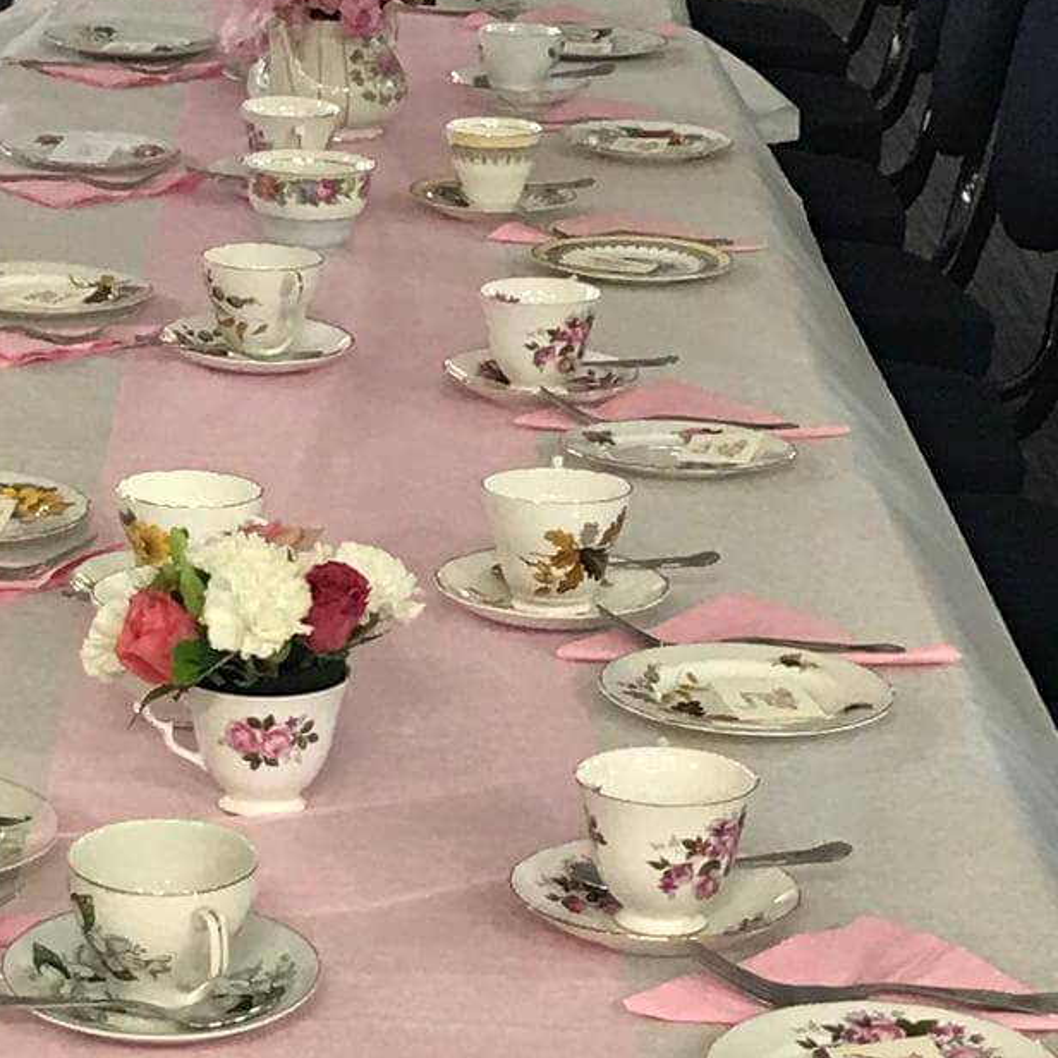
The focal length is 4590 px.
The distance from the camera to the flower arrangement at (x=249, y=612) comes out to 227 cm.
The physical width of the teacup used as vase at (x=258, y=744) comes out to 8 cm.
Measured from the camera, the teacup used as vase at (x=258, y=744) is 232 cm away.
The teacup used as vase at (x=258, y=744) lies at a distance from the flower arrangement at (x=249, y=612) of about 9 cm.
Lengthwise, the floral saucer at (x=220, y=1015) comes in at around 15 cm.
The object referred to as the flower arrangement at (x=249, y=612) is roughly 17 cm long.
Of the pink cloth napkin at (x=739, y=624) and the floral saucer at (x=220, y=1015), the one nearer the lens is the floral saucer.
